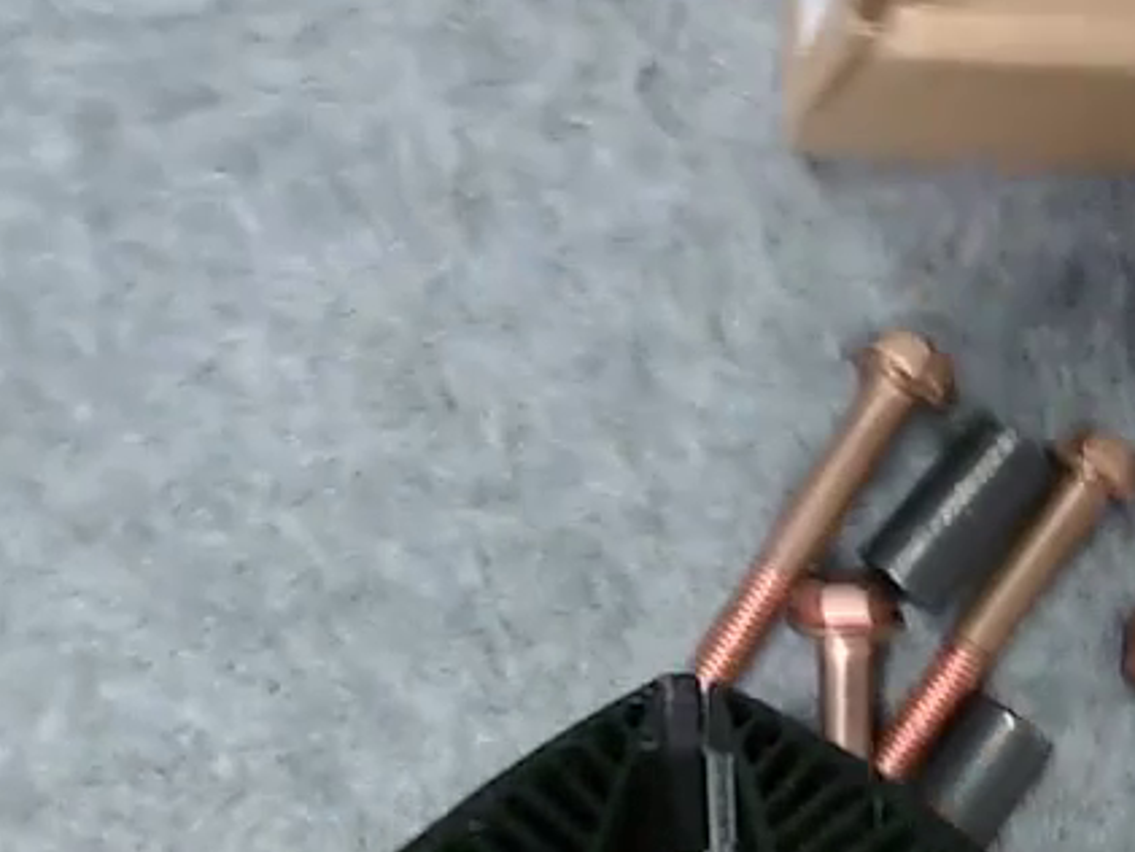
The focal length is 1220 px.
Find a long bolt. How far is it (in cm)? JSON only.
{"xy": [826, 508], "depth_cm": 21.1}
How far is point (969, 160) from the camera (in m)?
0.215
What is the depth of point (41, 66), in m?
0.197
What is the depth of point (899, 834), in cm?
10.3
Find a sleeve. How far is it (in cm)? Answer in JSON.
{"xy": [953, 505], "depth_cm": 20.9}
